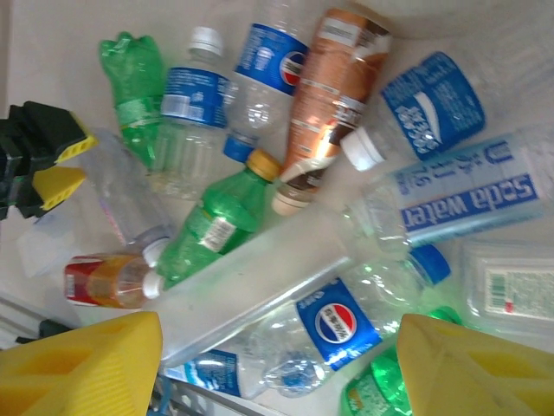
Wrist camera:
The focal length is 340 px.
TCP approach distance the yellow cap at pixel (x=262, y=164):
21.7 cm.
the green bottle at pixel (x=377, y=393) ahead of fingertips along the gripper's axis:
8.5 cm.
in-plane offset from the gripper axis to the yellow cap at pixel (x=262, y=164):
Left by 1.5 cm, down by 2.8 cm.
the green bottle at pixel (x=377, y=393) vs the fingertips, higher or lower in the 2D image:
Lower.
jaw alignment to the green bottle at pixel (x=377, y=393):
Right by 7.0 cm, down by 15.1 cm.
